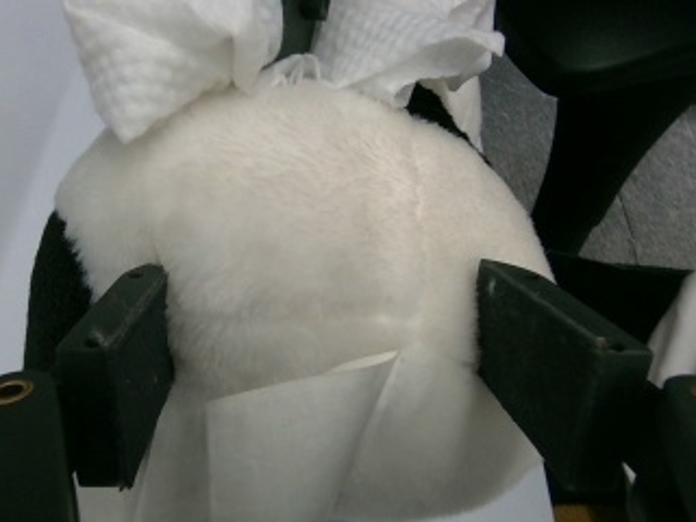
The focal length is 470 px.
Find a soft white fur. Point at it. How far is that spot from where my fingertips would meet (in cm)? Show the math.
Where the fingertips would meet: pixel (325, 291), depth ≈ 11.4 cm
Soft white fur: pixel (318, 212), depth ≈ 8.8 cm
Forward = object depth - fingertip depth = 8.8 - 11.4 = -2.6 cm
Right of the fingertips ≈ -0.3 cm
Down from the fingertips ≈ -1.7 cm
Distance = √(forward² + right² + down²) = √((-2.6)² + (-0.3)² + (-1.7)²) = 3.1 cm
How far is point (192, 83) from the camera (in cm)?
11.1
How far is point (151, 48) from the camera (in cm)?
10.3
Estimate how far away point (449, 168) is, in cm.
10.0
